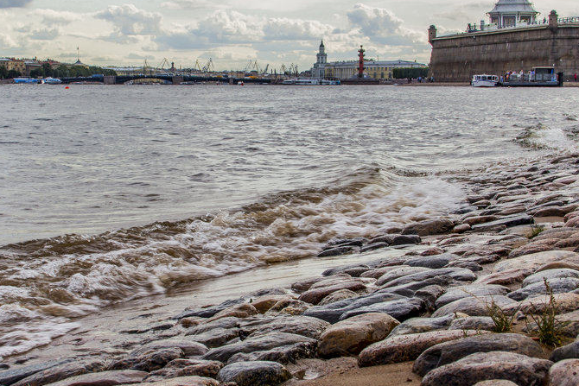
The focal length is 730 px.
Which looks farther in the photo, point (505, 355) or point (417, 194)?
point (417, 194)

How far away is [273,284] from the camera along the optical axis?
641cm

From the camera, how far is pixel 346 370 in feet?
11.2

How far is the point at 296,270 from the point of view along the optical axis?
7.09 meters

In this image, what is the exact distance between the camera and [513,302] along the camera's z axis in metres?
3.84

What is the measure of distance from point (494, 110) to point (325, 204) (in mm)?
27965

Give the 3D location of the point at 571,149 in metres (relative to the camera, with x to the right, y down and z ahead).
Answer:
(6.59, -1.00, 17.48)

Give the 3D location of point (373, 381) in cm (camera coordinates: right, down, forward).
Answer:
(36, 81, 314)

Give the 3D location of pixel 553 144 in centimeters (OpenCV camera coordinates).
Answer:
(684, -124, 1937)

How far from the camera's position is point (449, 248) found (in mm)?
6820

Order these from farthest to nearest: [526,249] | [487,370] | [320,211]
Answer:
1. [320,211]
2. [526,249]
3. [487,370]

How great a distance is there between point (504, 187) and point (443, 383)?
32.3 ft

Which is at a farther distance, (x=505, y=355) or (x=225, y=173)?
(x=225, y=173)

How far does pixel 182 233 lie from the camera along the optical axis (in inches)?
334

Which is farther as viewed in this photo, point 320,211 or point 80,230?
point 320,211

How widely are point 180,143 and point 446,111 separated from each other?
2076 cm

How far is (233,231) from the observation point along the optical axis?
347 inches

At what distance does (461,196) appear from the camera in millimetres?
11774

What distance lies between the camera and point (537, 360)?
272 centimetres

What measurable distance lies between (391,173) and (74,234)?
8.01 metres

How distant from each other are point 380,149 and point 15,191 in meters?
10.8

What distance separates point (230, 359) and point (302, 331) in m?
0.49

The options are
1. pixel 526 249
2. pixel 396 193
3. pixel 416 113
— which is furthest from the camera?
pixel 416 113
